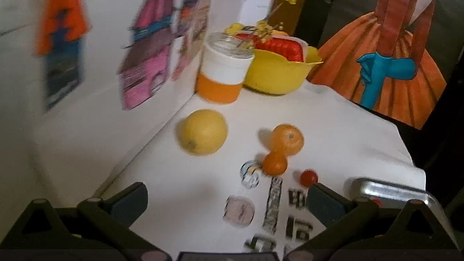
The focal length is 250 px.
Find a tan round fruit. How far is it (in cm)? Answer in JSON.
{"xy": [203, 131], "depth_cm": 29.1}
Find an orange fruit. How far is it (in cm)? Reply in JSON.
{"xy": [286, 139], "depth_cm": 33.8}
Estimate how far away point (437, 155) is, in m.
0.817
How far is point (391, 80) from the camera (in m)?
0.789
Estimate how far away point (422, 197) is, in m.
0.317
